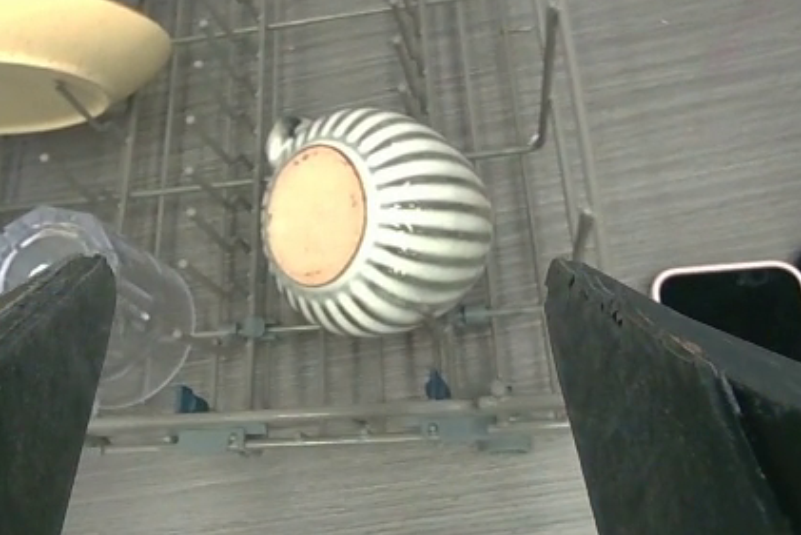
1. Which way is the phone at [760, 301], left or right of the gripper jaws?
right
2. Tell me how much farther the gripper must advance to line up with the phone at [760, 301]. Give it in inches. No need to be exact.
4
